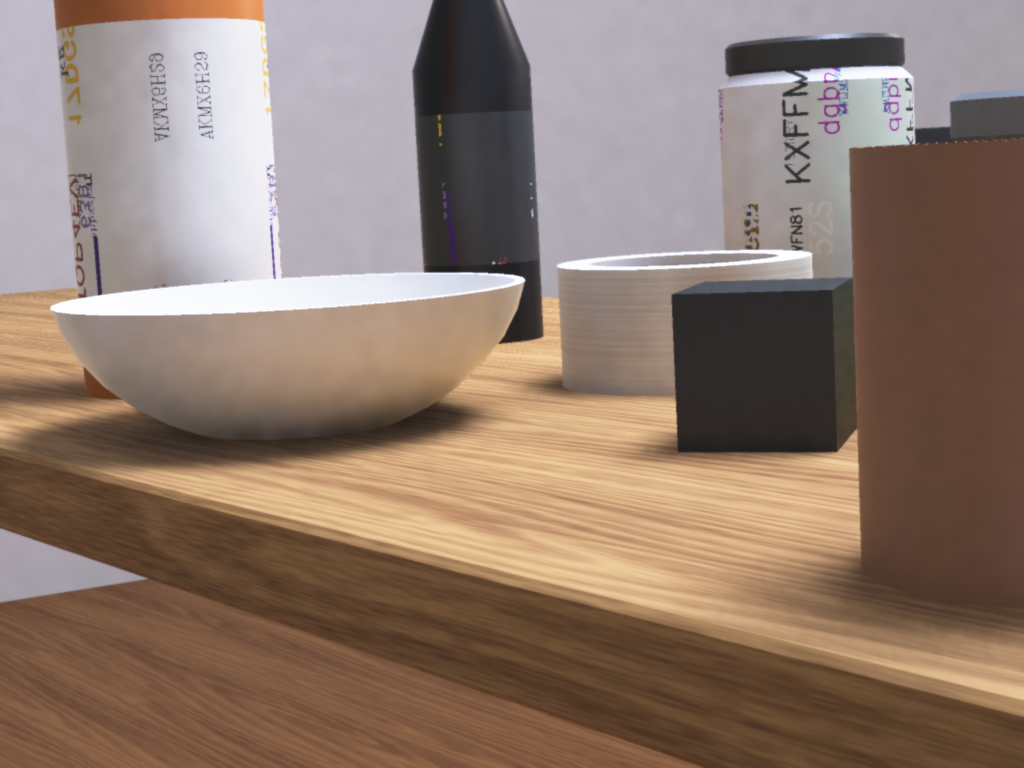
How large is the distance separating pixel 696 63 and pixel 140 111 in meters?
3.780

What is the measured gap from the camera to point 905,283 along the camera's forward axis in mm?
361

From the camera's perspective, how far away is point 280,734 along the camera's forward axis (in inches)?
107.92

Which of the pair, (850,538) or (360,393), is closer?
(850,538)

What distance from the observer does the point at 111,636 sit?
11.102ft

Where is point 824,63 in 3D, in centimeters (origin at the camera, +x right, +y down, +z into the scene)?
(13.8, -14.1, 80.4)

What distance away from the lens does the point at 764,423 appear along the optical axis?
0.548m

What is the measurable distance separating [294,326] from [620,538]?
17.8cm

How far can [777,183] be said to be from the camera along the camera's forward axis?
0.814 meters

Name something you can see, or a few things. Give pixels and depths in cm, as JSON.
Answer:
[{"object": "cube", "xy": [765, 365], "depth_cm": 54.6}]

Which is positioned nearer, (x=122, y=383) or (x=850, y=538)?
(x=850, y=538)

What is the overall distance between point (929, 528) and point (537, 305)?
1.885 ft

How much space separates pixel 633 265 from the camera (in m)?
0.763

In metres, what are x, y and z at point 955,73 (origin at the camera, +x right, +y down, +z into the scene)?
(1.169, -0.818, 4.815)

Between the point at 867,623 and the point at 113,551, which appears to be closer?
the point at 867,623

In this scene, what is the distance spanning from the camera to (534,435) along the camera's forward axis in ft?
1.991

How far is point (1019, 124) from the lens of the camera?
53.6cm

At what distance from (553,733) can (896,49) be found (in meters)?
1.975
